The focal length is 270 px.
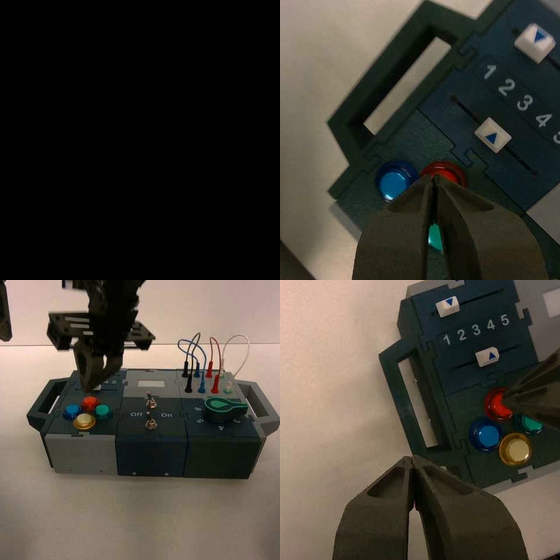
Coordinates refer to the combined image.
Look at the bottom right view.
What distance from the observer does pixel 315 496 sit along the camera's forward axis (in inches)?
12.83

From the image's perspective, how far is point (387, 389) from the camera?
0.332 meters

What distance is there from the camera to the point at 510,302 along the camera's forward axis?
262 millimetres

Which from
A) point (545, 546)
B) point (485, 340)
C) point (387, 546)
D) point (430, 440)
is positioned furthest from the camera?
point (545, 546)

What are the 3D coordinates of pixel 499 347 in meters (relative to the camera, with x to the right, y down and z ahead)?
(0.075, -0.070, 0.262)

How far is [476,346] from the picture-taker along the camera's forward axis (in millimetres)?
259

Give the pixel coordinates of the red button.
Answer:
[496,405]

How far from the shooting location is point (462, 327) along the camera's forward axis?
0.837 feet

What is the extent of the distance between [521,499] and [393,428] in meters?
0.194

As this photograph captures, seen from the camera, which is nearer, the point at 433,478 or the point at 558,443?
the point at 433,478

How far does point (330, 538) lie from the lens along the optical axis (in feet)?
1.087

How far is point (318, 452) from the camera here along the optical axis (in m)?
0.324

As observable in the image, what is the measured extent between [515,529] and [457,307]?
0.704ft

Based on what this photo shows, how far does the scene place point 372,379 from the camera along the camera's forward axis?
32.9 centimetres

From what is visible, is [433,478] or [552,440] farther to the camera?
[552,440]

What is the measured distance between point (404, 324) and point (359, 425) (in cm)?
13.4

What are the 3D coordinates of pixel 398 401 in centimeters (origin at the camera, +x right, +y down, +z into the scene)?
(-2.0, -1.8, 25.1)

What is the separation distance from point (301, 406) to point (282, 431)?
39 millimetres
